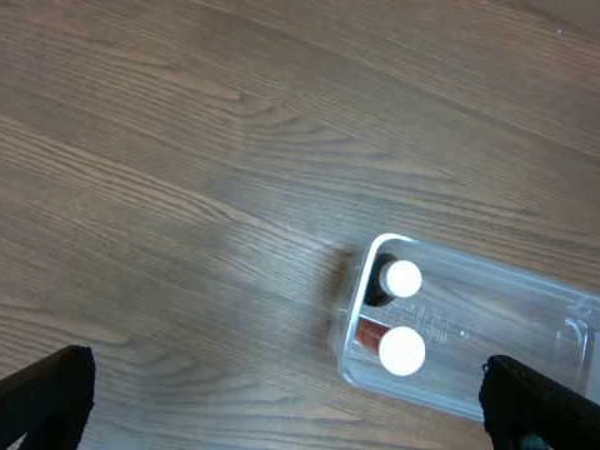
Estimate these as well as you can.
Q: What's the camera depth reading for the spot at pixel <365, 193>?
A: 0.454 m
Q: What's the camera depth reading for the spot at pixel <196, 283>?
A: 0.413 m
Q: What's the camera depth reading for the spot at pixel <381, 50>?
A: 0.481 m
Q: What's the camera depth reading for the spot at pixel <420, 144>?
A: 0.473 m
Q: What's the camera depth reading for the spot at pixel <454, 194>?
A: 0.472 m
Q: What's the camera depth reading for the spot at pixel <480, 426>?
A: 0.441 m
